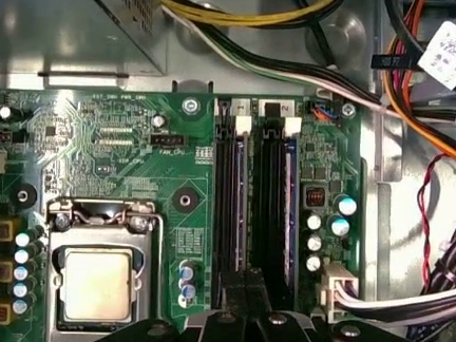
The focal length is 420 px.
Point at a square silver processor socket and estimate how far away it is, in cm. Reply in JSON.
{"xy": [96, 289], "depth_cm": 18.3}
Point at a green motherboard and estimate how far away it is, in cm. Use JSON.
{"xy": [0, 175], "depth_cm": 19.1}
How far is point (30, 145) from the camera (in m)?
0.191
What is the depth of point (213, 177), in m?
0.177
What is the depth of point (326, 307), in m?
0.169
